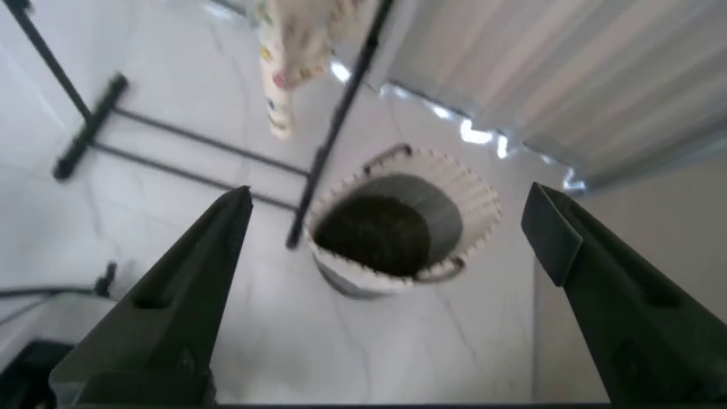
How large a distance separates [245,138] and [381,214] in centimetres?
55.3

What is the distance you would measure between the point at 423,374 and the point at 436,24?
3.973 feet

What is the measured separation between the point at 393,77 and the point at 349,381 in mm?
1170

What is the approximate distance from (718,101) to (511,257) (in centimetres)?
87.8

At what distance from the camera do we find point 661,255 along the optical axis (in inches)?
42.79

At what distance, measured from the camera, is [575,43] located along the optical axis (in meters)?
1.178

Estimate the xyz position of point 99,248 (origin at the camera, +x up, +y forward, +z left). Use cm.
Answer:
(-12.7, 105.8, 75.7)

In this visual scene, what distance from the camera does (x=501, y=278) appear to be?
1431mm

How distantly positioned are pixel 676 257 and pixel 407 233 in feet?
2.603

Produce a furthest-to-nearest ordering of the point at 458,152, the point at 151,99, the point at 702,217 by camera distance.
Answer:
the point at 458,152 → the point at 151,99 → the point at 702,217

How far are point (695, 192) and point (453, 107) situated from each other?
895 millimetres

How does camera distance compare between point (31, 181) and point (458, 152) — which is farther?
point (458, 152)

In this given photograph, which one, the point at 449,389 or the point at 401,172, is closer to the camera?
the point at 401,172

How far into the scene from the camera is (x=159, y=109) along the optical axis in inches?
49.36

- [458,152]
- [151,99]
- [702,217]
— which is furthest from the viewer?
[458,152]

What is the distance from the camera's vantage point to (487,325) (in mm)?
1344

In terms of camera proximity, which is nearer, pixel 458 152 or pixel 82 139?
pixel 82 139

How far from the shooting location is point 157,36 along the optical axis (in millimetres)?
1346

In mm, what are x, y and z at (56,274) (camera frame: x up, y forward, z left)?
(-194, 1005, 840)

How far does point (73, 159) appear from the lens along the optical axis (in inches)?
43.19

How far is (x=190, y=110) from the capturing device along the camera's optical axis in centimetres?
128.6

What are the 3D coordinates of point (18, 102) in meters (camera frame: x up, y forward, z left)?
(0.316, 1.126, 1.057)

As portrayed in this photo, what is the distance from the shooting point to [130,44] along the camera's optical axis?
1305mm
